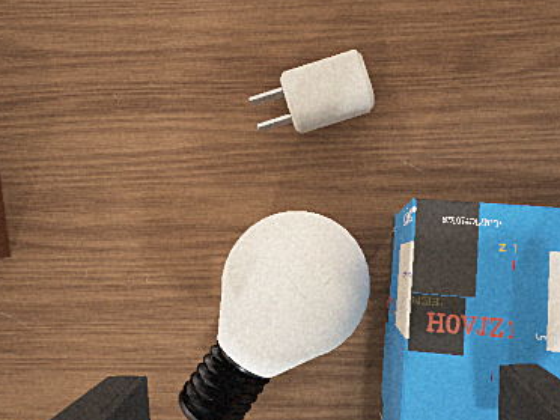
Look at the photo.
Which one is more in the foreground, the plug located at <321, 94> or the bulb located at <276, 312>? the bulb
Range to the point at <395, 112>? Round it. about 17cm
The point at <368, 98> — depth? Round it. about 16cm
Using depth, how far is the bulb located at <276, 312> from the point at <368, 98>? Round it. about 10cm
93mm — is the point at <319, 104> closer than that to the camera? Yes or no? no
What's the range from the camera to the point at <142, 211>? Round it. about 19cm
